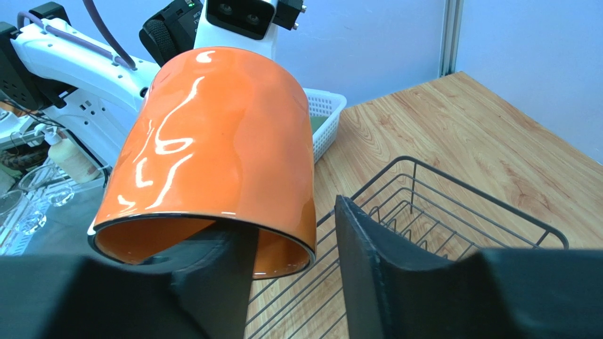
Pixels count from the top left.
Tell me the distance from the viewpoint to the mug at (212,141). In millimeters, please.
The z-distance from the camera to the mug at (212,141) is 107 mm.

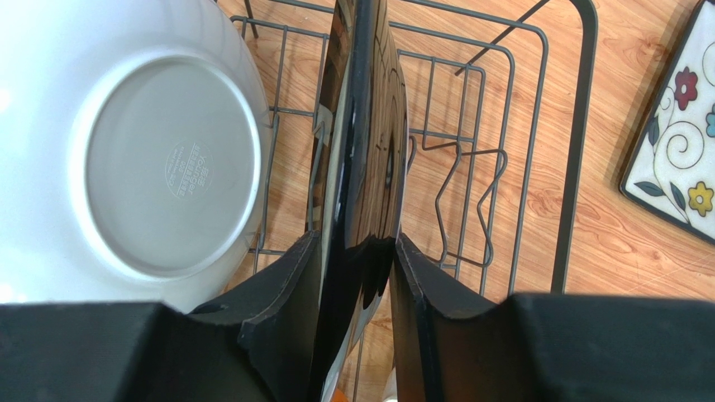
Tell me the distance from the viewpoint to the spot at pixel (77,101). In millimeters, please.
The z-distance from the camera to the spot at pixel (77,101) is 134 mm.

